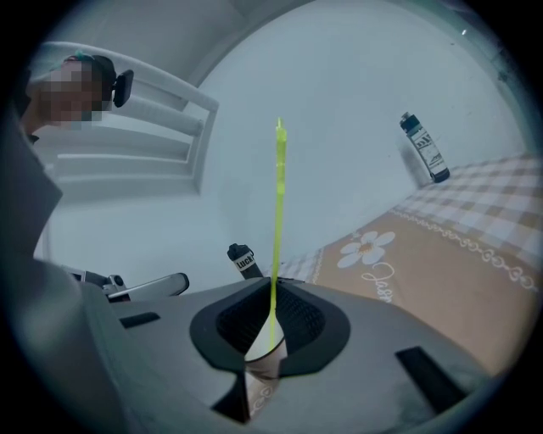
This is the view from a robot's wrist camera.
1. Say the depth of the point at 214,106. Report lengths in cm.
70.2 centimeters.
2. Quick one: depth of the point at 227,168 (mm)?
729 millimeters.
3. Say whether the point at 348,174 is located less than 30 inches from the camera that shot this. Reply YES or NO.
YES.
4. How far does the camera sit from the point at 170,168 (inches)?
31.3 inches.
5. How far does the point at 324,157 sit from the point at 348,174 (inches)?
4.8 inches.
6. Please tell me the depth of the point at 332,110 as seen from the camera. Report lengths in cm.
44.1 centimeters.
